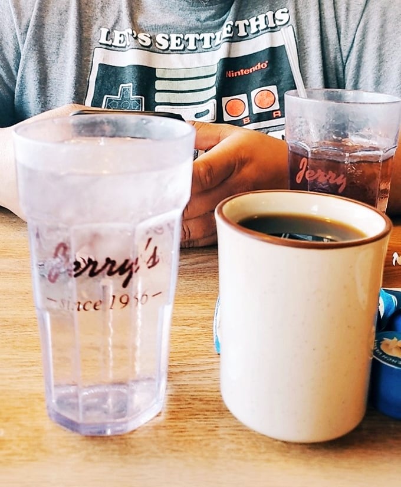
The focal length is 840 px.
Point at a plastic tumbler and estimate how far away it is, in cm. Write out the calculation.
Location: (103, 260)
Edges: (103, 433), (105, 114)
Size in pixels = √((105 − 103)² + (433 − 114)²) = 319 px
Real size ≈ 15.0 cm
Distance from the camera = focal length × real size / size in pixels = 840 × 15.0 / 319 = 39.5 cm
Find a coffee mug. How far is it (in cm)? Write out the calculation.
Location: (298, 310)
Edges: (296, 441), (299, 191)
Size in pixels = √((299 − 296)² + (441 − 191)²) = 250 px
Real size ≈ 11.7 cm
Distance from the camera = focal length × real size / size in pixels = 840 × 11.7 / 250 = 39.3 cm
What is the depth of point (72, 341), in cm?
40.5
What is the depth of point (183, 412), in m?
0.426
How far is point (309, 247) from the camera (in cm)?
37.0
